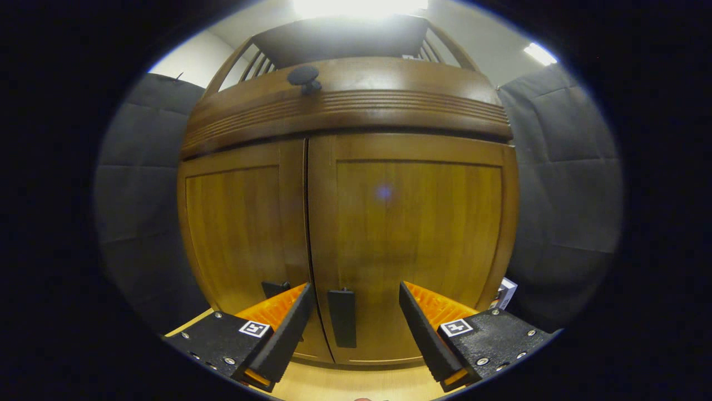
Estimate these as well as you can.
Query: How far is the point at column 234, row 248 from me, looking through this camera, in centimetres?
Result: 21.4 centimetres or so.
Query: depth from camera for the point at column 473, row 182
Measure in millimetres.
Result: It's 172 millimetres away.
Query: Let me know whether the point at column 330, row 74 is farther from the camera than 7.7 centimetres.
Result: Yes.
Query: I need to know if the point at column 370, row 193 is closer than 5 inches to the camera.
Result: No.
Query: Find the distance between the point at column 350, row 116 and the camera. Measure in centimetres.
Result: It's roughly 17.8 centimetres from the lens.
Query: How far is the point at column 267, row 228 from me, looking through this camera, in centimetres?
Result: 20.4 centimetres.
